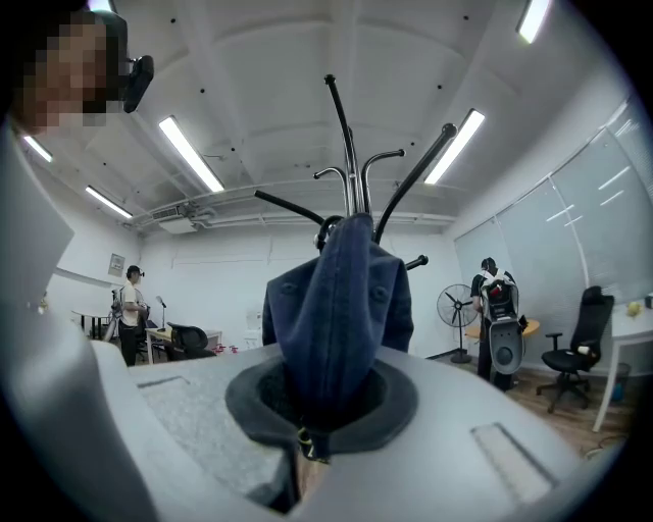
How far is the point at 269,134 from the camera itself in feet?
6.742

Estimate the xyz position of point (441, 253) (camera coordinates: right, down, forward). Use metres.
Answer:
(2.507, -0.136, 2.948)

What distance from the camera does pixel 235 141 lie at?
197.2 cm

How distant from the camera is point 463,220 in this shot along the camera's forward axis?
2.505 meters

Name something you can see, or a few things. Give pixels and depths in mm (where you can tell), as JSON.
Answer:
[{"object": "black coat rack", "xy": [351, 172], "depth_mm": 260}, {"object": "navy blue cap", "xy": [342, 305]}]

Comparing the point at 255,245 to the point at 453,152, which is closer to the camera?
the point at 453,152

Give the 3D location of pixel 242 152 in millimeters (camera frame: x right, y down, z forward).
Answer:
(-1500, -1891, 2189)

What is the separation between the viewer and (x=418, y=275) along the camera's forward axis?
2838 millimetres

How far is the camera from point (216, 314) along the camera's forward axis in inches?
100.75

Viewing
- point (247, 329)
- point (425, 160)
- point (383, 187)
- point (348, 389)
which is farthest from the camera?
point (383, 187)

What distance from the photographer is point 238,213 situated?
2869mm

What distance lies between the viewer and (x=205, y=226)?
9.026 ft

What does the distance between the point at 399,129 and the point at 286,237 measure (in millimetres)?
2900

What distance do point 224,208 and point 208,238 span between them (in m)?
0.829

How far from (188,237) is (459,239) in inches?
247.42

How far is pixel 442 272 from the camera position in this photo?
282.5 cm

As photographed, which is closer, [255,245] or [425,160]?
[425,160]

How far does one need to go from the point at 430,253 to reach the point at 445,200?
1.350 meters
